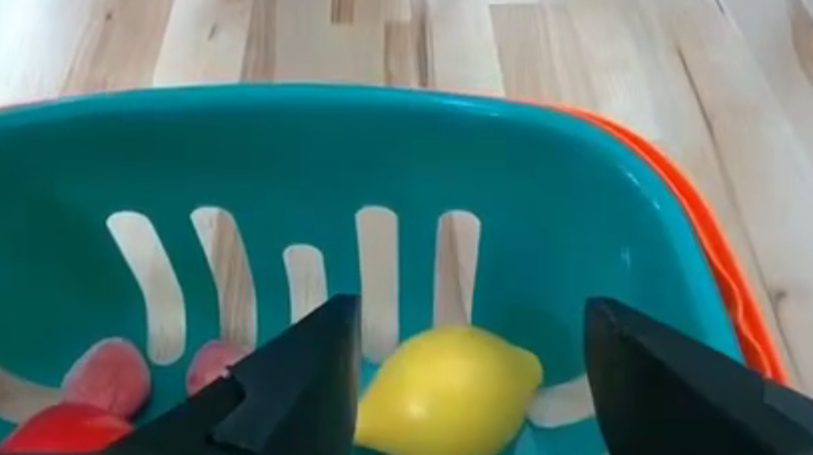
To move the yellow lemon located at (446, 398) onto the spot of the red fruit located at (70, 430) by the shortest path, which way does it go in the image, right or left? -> left
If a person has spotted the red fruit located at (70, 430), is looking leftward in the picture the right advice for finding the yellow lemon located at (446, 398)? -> no
